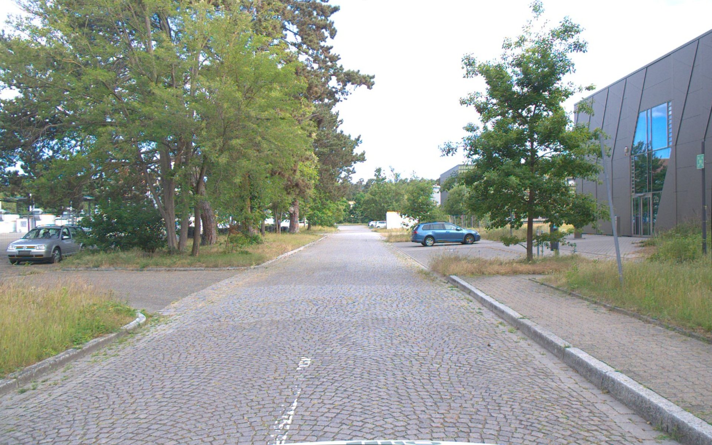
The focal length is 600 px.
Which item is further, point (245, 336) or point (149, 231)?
point (149, 231)

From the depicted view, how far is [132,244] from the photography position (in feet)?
79.9

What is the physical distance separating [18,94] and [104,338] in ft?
72.3

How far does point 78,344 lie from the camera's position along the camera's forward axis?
7944 mm

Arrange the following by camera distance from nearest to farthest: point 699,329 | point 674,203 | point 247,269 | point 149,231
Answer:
point 699,329 < point 247,269 < point 149,231 < point 674,203

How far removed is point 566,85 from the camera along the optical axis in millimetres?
18332

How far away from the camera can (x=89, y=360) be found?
24.9ft

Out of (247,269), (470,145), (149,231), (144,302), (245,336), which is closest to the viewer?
(245,336)

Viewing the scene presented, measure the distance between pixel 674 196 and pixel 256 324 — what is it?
30.3m

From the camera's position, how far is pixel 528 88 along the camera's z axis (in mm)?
18214

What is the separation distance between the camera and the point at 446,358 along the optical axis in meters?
6.97

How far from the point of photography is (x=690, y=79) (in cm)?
3133

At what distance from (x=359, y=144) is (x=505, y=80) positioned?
4259 cm

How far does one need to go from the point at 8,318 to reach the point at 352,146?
48854 mm

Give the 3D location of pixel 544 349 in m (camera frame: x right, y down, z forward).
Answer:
(2.33, 1.60, 7.67)

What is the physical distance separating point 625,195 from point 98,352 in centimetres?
3753

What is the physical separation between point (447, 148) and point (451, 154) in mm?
228

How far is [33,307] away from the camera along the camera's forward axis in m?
7.28

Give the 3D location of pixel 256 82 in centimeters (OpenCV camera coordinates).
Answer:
(-355, -439, 2015)

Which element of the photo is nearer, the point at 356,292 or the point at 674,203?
the point at 356,292

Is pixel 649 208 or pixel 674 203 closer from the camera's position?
pixel 674 203

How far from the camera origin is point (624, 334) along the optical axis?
301 inches

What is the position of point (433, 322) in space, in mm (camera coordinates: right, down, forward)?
(1131, 1556, 9482)
